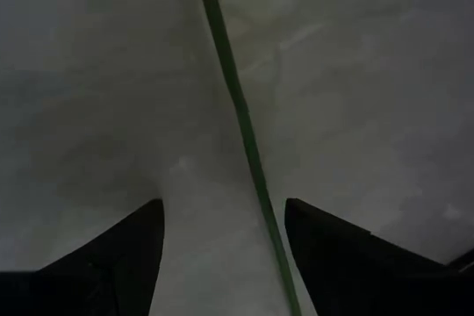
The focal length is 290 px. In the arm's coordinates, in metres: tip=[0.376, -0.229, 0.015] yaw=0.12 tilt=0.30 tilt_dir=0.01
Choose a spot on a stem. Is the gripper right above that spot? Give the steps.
Stem: at (250, 149)
Where the gripper would land: (218, 200)
Gap right in the image ≈ 0.013 m
Gap up in the image ≈ 0.022 m
Image right, in the arm's axes = (cos(yaw), sin(yaw)) = (cos(0.12), sin(0.12)) = (0.993, 0.120)
Image up, in the arm's axes = (-sin(yaw), cos(yaw)) = (-0.120, 0.993)
Move = gap right * image right + gap up * image up = 0.013 * (0.993, 0.120) + 0.022 * (-0.120, 0.993) = (0.010, 0.023) m
Target = tip + move = (0.376, -0.229) + (0.010, 0.023) = (0.386, -0.206) m
Length of the move = sqrt(0.010^2 + 0.023^2) = 0.025 m
Lined up (within 0.02 m)? 0.025 >= 0.02, so no
